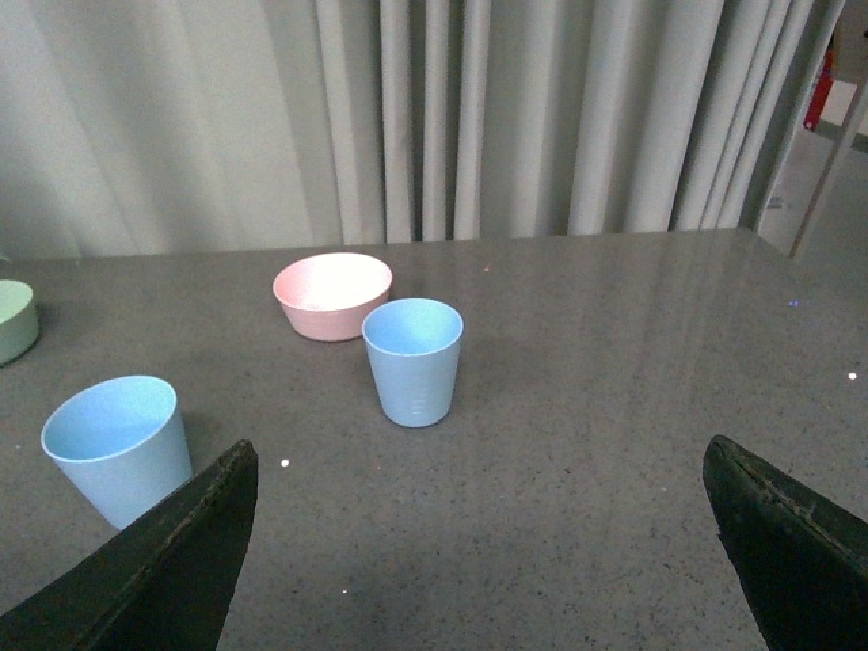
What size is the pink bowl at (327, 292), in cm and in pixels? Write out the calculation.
True size ~ 11.3 cm
Opposite edges: (275, 297), (387, 297)
Size in the image = 387 - 275 = 112 px
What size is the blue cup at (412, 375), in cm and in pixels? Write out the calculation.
True size ~ 10.3 cm
Opposite edges: (412, 299), (412, 426)
Size in the image = 426 - 299 = 127 px
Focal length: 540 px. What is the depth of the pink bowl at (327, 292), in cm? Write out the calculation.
Distance = focal length * true size / size in the image = 540 * 11.3 / 112 = 54.5 cm
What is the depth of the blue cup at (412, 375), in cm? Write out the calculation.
Distance = focal length * true size / size in the image = 540 * 10.3 / 127 = 43.8 cm
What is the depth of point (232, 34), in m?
0.576
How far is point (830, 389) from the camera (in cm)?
46.2
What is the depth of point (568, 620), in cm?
30.1
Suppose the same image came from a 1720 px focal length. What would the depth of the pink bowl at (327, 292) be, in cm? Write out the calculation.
Distance = focal length * true size / size in the image = 1720 * 11.3 / 112 = 173.5 cm
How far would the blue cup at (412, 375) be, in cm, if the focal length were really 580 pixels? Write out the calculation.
Distance = focal length * true size / size in the image = 580 * 10.3 / 127 = 47.0 cm
